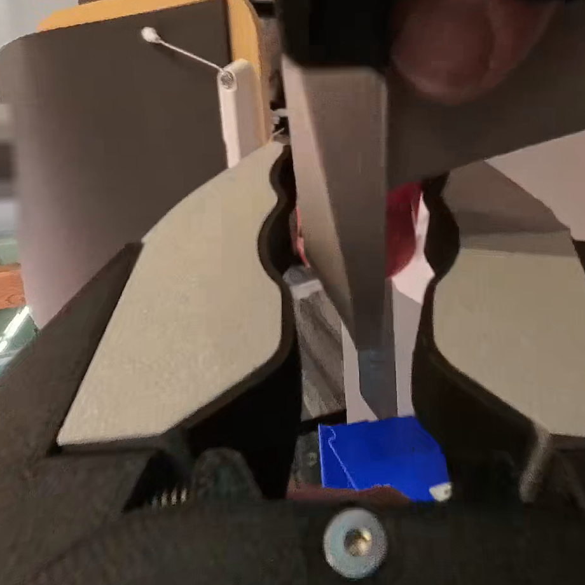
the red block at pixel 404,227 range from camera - 0.111 meters
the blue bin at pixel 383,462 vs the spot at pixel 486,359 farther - the blue bin at pixel 383,462
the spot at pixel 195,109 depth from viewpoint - 0.373 meters
